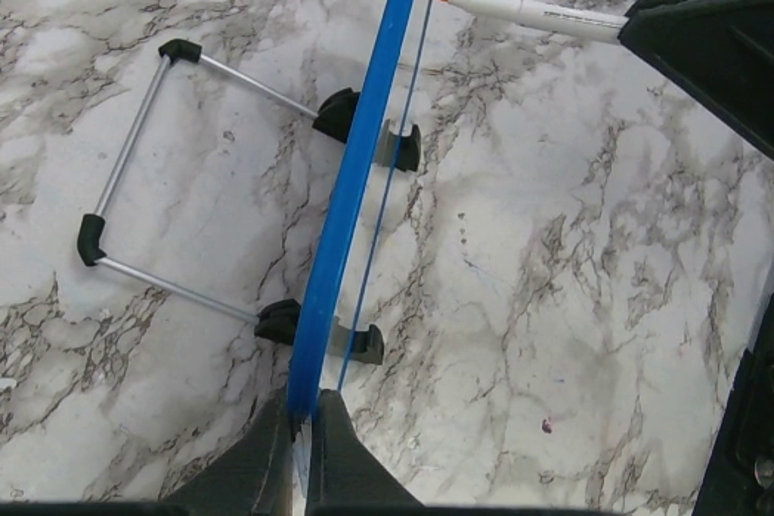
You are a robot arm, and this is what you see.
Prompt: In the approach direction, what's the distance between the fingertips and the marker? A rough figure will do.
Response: roughly 164 mm

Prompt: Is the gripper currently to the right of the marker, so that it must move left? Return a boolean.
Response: false

